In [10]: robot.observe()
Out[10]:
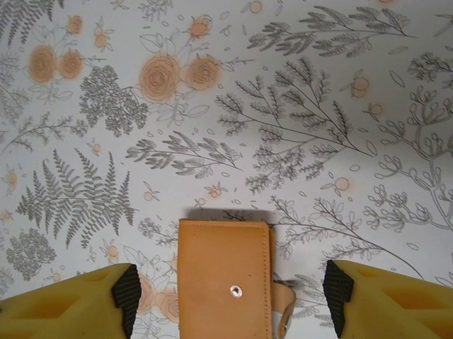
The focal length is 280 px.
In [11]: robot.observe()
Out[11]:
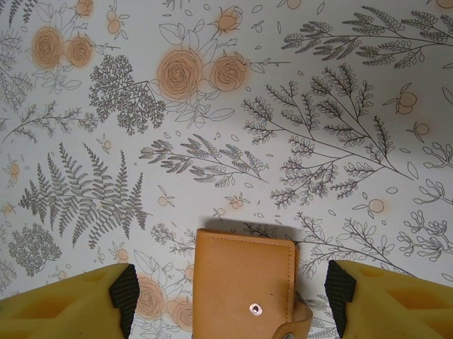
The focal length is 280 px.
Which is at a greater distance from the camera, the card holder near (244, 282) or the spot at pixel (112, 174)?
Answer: The spot at pixel (112, 174).
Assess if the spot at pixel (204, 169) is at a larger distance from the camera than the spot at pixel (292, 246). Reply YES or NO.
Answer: YES.
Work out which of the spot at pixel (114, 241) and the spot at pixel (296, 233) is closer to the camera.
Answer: The spot at pixel (296, 233).
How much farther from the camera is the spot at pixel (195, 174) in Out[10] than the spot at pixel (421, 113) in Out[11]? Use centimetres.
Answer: 6.2 centimeters.
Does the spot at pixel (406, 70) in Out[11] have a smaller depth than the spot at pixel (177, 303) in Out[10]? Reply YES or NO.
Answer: YES.
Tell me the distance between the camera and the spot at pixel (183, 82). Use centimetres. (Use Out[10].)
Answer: ~23.3 centimeters.
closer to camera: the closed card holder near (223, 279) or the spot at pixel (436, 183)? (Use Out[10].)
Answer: The spot at pixel (436, 183).
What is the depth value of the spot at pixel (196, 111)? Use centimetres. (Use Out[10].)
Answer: ~22.9 centimeters.
